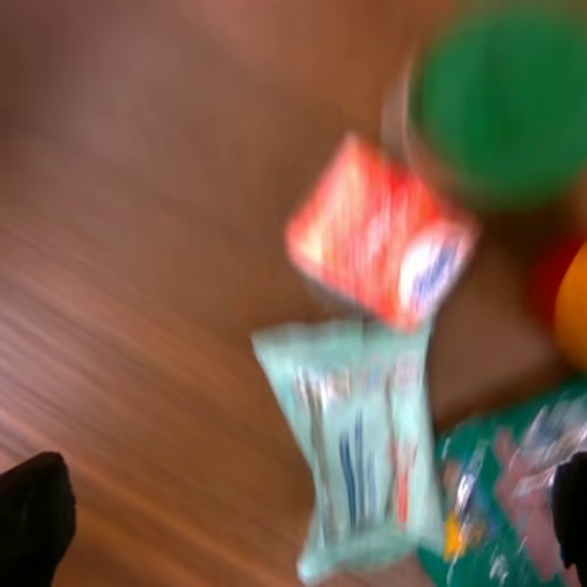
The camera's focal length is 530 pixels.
Input: Moving the green plastic lid at 512,105 away from the photo's centre by pulling: which side is the puller on, right or left?
Output: Right.
Input: In the camera's view, should the gripper head right or left to get from the green plastic lid at 512,105 to the pale-green plastic packet at 343,367?
Output: Left.
Input: Suppose the image is mirrored top-to-bottom; is the pale-green plastic packet at 343,367 then positioned higher in it than the green plastic lid at 512,105?
Output: Yes.
